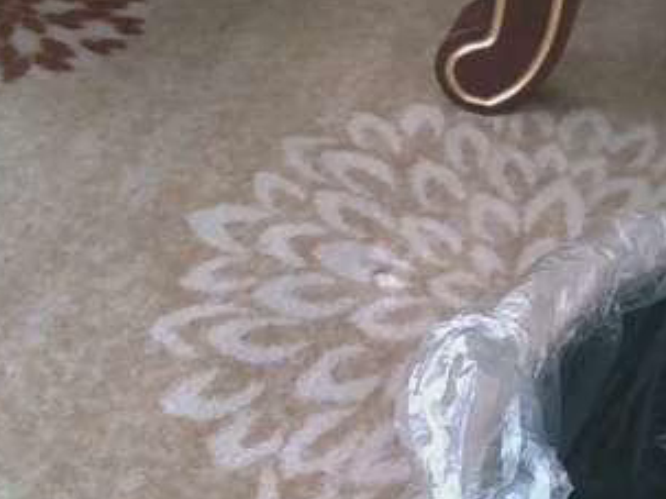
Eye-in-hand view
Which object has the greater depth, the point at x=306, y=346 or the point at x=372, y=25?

point at x=372, y=25

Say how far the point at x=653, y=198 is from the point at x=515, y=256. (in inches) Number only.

5.0

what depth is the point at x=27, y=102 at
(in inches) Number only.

26.9

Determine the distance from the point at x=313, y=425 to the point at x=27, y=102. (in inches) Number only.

13.9

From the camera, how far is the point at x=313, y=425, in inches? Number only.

19.2

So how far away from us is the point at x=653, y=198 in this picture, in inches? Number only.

24.6

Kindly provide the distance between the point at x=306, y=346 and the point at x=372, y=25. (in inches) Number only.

13.7

